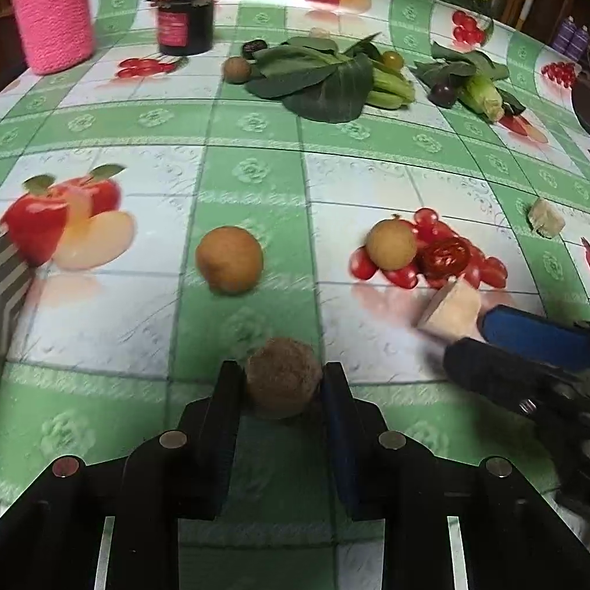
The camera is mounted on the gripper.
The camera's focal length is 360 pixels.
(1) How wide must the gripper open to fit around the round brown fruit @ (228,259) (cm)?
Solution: 2.8 centimetres
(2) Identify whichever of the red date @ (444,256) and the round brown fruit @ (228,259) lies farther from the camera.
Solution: The red date
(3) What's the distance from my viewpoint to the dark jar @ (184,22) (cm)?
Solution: 25.3 centimetres
